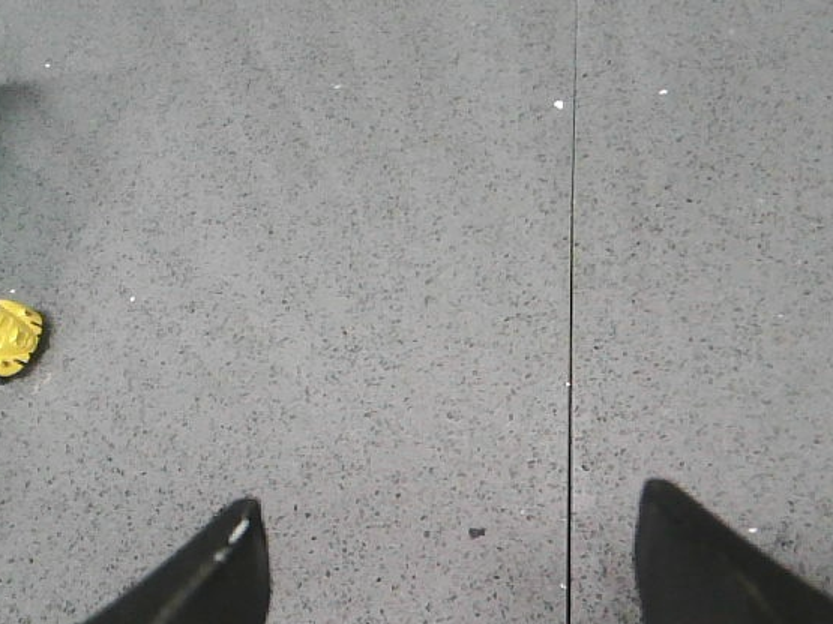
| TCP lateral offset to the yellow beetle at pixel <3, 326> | 24.5 cm to the left |
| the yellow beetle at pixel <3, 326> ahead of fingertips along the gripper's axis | 28.4 cm |
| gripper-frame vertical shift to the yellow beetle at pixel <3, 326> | 6.3 cm down |
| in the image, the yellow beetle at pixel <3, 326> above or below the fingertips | above |
